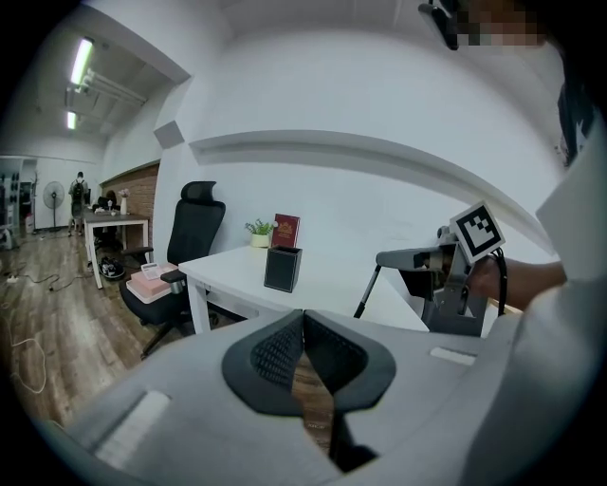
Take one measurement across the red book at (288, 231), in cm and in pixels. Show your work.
Physical size ≈ 15.3 cm
Edge pixels: (273, 229), (297, 233)
Apparent size = √((297 − 273)² + (233 − 229)²) = 24 px
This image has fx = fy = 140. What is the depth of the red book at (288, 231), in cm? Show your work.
Distance from the camera = focal length × physical size / apparent size = 140 × 15.3 / 24 = 89.2 cm
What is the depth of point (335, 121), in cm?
66.3
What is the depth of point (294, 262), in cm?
38.6
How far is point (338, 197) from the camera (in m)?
0.867
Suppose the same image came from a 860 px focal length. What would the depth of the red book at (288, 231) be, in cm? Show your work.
Distance from the camera = focal length × physical size / apparent size = 860 × 15.3 / 24 = 548.2 cm
